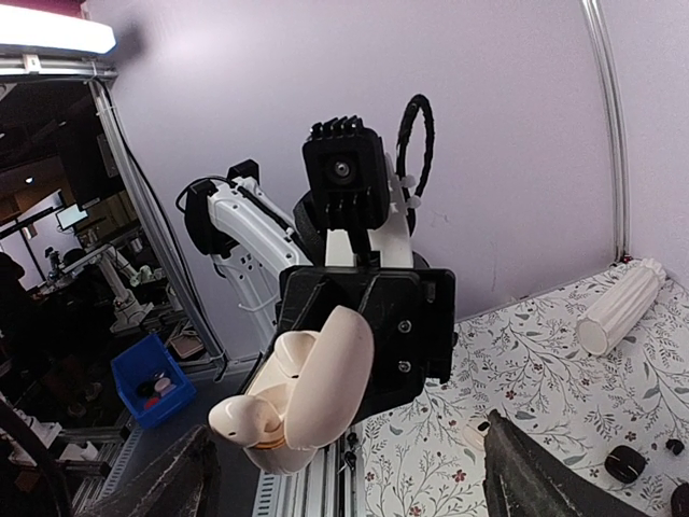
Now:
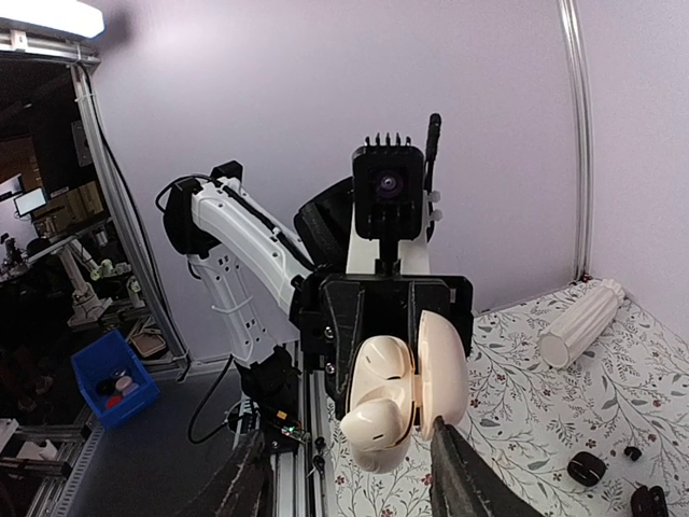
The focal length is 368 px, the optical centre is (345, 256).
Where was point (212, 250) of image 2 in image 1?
[233, 250]
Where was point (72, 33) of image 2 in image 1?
[84, 51]
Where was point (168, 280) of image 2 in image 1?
[201, 282]
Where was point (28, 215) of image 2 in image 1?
[71, 228]
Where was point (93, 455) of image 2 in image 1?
[131, 454]
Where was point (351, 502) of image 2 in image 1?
[380, 499]
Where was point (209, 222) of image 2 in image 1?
[225, 223]
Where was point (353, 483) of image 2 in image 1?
[383, 479]
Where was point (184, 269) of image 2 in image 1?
[212, 270]
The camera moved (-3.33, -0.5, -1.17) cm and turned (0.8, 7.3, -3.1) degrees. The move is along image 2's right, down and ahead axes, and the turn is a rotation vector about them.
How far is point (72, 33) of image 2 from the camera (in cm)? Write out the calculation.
Same point in image 1: (84, 51)
Lens distortion: too large to triangulate
Depth ≈ 41.1 cm
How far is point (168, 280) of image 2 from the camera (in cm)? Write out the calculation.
Same point in image 1: (201, 282)
Lens distortion: too large to triangulate
Depth ≈ 73.9 cm
